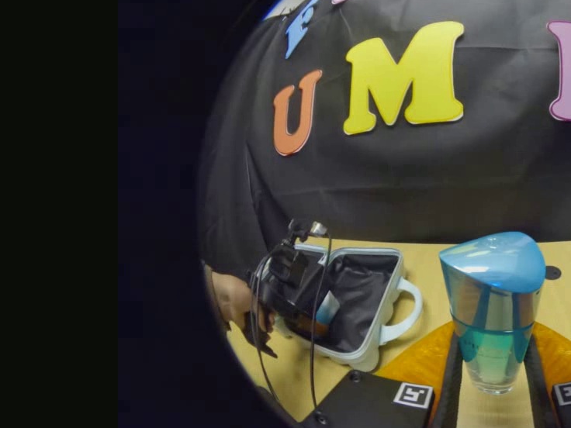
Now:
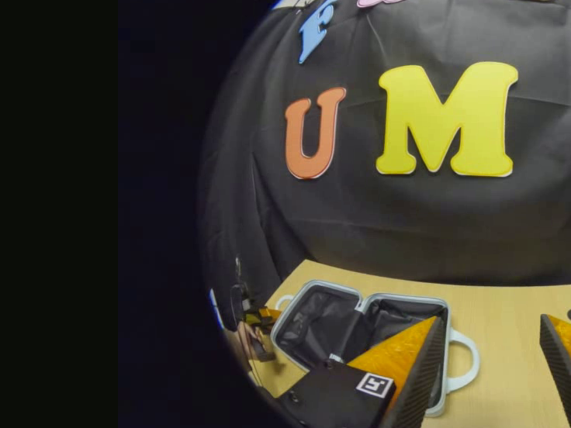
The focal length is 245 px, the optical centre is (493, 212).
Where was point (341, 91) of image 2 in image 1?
[318, 73]
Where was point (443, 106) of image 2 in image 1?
[397, 65]
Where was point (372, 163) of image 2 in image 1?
[340, 127]
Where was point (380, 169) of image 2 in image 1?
[347, 131]
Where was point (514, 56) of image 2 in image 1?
[462, 16]
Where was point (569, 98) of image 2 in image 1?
[518, 42]
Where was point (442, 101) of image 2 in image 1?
[396, 61]
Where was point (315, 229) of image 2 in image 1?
[296, 200]
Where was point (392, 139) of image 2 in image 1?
[355, 102]
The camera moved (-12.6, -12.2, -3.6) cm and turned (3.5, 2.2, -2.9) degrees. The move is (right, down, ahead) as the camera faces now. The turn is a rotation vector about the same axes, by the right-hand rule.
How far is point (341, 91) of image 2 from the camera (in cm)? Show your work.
Match in image 1: (318, 73)
Lens distortion: too large to triangulate
Estimated depth ≈ 57.7 cm
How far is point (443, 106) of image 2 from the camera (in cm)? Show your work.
Match in image 1: (397, 65)
Lens distortion: too large to triangulate
Estimated depth ≈ 56.4 cm
